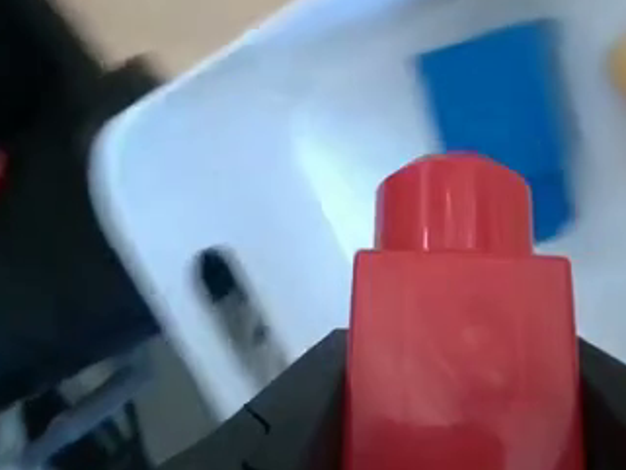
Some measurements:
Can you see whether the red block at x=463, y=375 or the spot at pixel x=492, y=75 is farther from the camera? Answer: Of the red block at x=463, y=375 and the spot at pixel x=492, y=75, the camera is farther from the spot at pixel x=492, y=75.
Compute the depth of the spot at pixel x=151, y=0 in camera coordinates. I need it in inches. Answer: The estimated depth of the spot at pixel x=151, y=0 from the camera is 9.7 inches.
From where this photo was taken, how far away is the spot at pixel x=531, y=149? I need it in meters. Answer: The depth of the spot at pixel x=531, y=149 is 0.158 meters.
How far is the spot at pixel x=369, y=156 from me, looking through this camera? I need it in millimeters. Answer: In camera coordinates, the spot at pixel x=369, y=156 has a depth of 217 millimeters.
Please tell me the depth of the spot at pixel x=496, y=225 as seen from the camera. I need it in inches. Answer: The camera sees the spot at pixel x=496, y=225 at a depth of 3.5 inches.
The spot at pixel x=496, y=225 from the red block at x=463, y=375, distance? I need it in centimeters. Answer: As the crow flies, the spot at pixel x=496, y=225 to the red block at x=463, y=375 is 2.3 centimeters.
